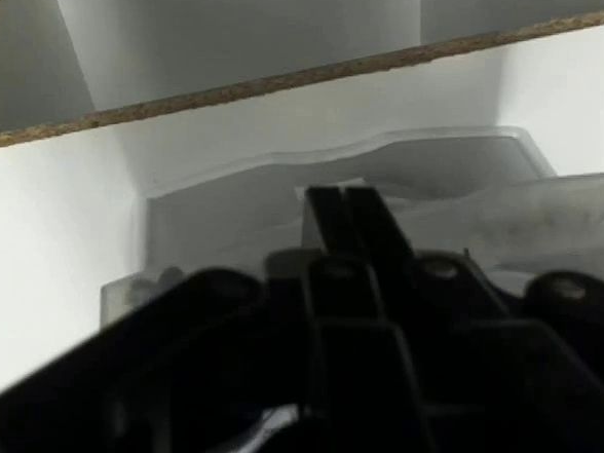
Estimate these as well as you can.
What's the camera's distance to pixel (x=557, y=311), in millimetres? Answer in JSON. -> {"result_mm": 126}
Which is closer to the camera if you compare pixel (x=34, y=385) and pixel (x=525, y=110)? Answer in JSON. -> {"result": "pixel (x=34, y=385)"}
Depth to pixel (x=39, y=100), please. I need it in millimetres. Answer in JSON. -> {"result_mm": 459}
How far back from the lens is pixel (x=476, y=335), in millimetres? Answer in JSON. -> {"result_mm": 110}
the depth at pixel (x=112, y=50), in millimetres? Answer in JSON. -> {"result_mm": 615}
